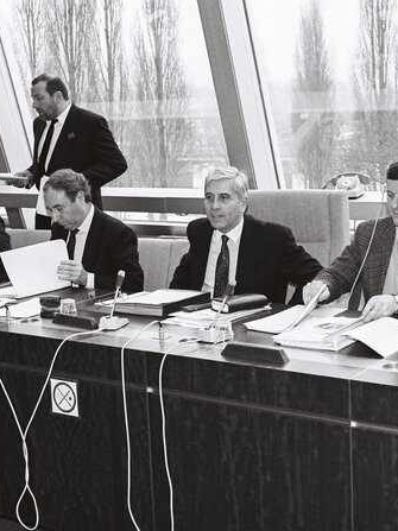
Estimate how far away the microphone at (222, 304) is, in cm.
289.6
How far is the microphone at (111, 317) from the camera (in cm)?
279.7
